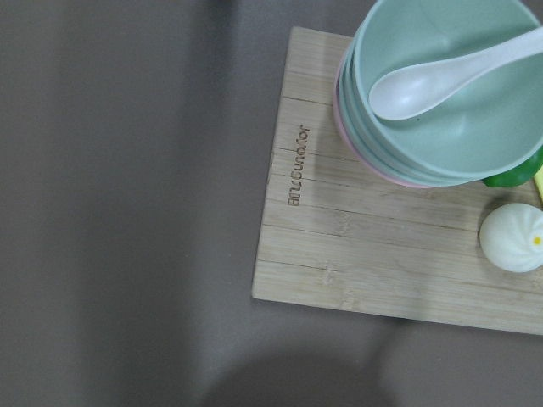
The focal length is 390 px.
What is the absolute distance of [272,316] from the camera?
352 mm

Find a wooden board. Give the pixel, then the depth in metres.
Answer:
(382,247), 0.342 metres

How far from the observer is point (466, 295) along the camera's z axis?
1.146ft

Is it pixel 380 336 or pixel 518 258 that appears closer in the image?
pixel 518 258

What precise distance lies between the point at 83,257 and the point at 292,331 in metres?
0.195

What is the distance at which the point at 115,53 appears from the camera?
0.348 metres

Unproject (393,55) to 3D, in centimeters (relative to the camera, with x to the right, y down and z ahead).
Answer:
(9.4, -11.3, 30.1)

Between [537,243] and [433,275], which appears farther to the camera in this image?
[433,275]

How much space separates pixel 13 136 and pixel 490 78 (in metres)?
0.392

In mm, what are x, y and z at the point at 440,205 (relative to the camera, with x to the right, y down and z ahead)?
(150, 3, 347)

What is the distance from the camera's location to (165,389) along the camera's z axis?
34.3 centimetres

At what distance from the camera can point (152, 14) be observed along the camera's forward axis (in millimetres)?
355

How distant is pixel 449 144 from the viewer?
1.001 ft

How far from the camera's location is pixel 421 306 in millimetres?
347

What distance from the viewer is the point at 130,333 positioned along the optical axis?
0.342m

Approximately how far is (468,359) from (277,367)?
176mm

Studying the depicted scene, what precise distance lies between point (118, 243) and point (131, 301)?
0.052 meters

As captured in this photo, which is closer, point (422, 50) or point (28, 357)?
point (422, 50)
